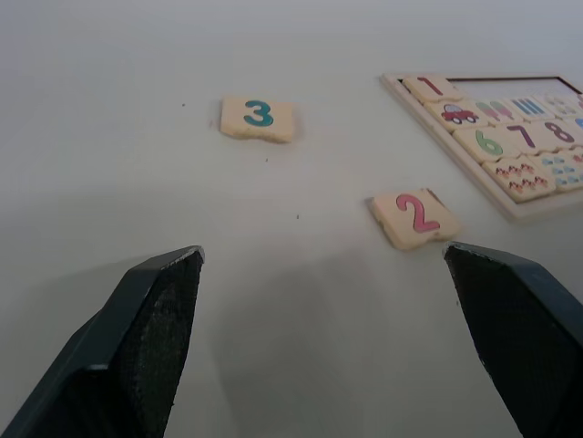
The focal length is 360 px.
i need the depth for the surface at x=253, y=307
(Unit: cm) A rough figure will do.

11 cm

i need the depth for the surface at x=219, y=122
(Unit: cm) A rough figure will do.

17 cm

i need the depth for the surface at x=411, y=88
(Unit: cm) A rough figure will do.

23 cm

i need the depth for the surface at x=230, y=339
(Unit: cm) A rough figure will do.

11 cm

